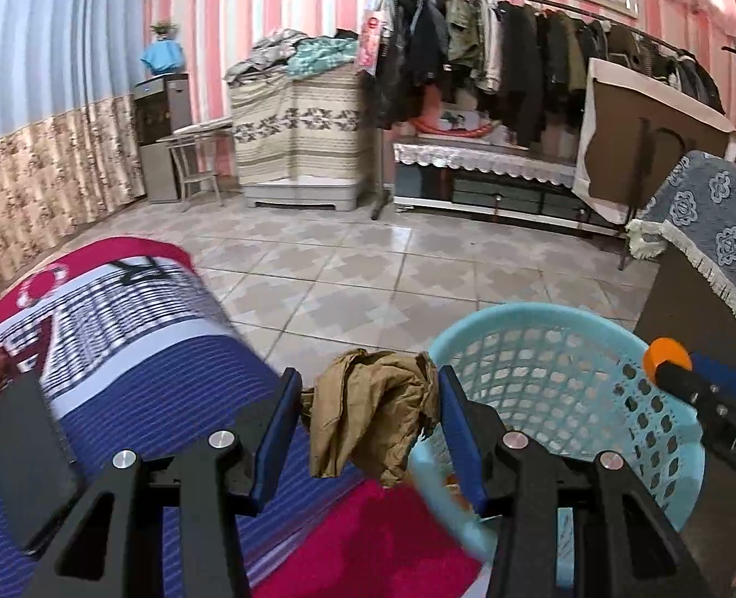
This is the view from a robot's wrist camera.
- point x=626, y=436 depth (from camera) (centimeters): 25
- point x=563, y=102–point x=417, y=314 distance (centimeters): 137
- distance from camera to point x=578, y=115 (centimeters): 147
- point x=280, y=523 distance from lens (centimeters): 14
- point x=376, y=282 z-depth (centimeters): 127
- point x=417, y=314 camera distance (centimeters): 111
